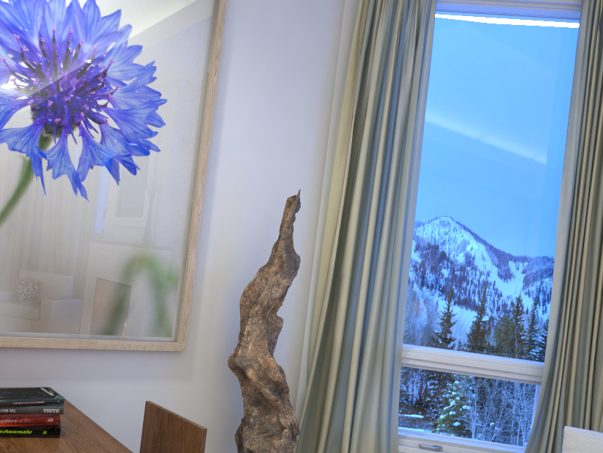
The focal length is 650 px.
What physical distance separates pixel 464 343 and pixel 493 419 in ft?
1.08

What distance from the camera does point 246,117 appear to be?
102 inches

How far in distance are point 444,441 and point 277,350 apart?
799 mm

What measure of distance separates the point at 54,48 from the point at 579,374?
7.54 feet

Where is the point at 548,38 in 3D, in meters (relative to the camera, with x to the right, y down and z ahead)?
(1.04, -0.79, 2.82)

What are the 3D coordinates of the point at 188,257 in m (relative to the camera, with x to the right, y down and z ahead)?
(-0.42, 0.12, 2.41)

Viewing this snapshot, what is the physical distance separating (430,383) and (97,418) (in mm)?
1348

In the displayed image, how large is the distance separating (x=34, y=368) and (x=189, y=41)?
128cm

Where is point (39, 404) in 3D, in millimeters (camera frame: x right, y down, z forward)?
(-656, 443, 1584)

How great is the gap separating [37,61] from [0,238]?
0.58 meters

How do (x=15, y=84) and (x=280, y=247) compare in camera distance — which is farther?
(x=280, y=247)

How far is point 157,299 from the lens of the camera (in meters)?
2.35

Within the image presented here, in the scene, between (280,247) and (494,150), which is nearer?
(280,247)

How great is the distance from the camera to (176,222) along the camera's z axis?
94.3 inches

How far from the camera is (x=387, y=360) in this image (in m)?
2.64

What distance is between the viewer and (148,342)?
2.31m

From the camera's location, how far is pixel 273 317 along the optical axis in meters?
2.41

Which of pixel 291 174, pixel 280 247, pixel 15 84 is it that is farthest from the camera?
pixel 291 174

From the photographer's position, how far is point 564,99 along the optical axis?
2.79m

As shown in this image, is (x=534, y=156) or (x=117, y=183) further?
(x=534, y=156)

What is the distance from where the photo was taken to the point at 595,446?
1.94 m

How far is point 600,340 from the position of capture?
258 cm

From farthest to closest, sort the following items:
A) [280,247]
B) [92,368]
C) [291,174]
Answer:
[291,174] > [280,247] > [92,368]
